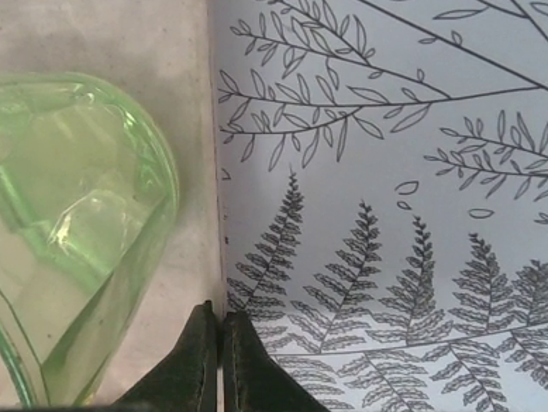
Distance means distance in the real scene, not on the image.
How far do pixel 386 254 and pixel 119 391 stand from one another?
10.0 cm

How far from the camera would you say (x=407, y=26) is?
116 millimetres

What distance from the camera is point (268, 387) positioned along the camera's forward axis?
0.089 metres

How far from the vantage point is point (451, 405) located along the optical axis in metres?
0.147

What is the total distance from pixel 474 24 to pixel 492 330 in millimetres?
71

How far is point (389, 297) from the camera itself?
139mm

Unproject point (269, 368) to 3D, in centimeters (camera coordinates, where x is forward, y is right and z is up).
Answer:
(9.8, -0.1, -2.9)

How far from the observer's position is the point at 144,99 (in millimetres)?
134

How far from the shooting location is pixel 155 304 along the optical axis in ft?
0.514

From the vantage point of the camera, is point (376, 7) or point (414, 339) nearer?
point (376, 7)

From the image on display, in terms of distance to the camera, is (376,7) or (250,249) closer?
(376,7)

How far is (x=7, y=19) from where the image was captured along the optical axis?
0.437 feet

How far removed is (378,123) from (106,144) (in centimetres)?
6.6

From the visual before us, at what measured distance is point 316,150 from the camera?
12.9 cm

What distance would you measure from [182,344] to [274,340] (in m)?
0.047

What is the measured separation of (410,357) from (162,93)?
3.60 inches

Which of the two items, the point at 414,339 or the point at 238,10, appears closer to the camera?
the point at 238,10

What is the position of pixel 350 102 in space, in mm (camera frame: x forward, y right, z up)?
(124, 16, 22)

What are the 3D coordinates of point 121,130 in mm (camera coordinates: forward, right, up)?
(135, -37, 18)

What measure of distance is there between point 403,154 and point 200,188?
0.162 ft

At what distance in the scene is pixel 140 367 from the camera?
168 millimetres
